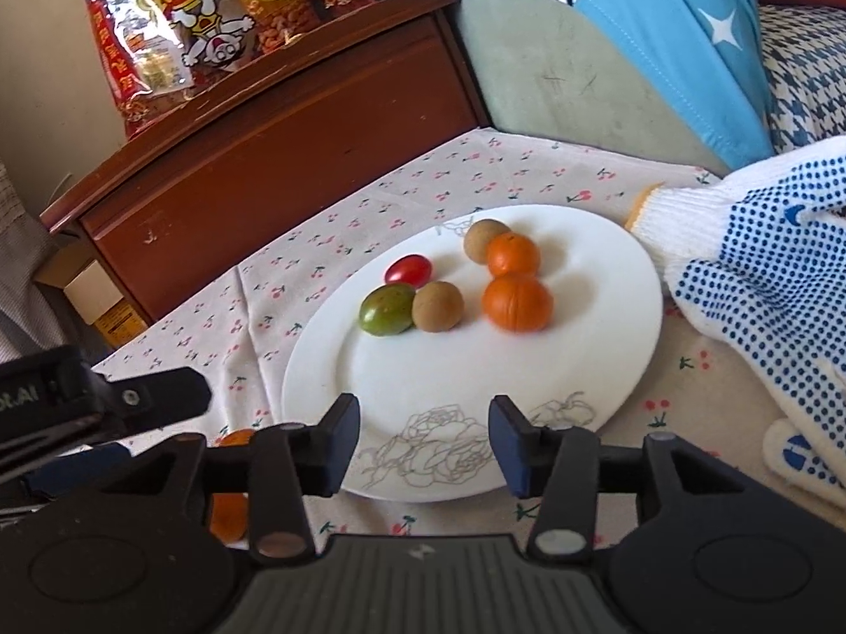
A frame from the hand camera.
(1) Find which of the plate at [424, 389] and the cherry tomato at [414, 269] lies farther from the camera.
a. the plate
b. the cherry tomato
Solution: b
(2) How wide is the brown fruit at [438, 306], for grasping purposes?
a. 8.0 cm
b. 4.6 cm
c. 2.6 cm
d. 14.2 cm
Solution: c
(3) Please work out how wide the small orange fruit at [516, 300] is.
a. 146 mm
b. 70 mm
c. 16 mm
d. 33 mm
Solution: d
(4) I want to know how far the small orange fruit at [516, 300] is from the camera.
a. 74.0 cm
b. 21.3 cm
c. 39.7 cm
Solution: b
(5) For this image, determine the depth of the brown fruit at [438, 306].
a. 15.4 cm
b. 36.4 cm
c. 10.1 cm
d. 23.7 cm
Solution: d
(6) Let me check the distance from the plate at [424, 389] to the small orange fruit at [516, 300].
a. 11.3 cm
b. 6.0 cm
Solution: b
